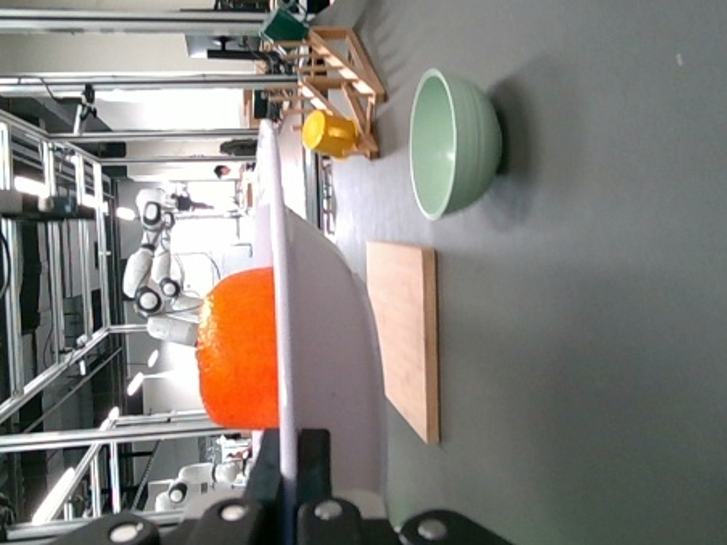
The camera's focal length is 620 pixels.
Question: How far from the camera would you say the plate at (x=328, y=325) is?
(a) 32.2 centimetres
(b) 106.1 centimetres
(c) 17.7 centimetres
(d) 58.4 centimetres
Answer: c

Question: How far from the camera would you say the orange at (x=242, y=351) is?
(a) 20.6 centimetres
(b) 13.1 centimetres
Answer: a

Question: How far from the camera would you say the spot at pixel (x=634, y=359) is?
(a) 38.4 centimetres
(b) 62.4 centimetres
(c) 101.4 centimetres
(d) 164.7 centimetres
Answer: a

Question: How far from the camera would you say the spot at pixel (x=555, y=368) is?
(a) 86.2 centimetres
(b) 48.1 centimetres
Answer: b

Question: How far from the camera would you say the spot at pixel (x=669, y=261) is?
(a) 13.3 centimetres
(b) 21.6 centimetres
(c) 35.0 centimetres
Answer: c

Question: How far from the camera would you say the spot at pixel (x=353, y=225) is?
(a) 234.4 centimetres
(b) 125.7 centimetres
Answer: b

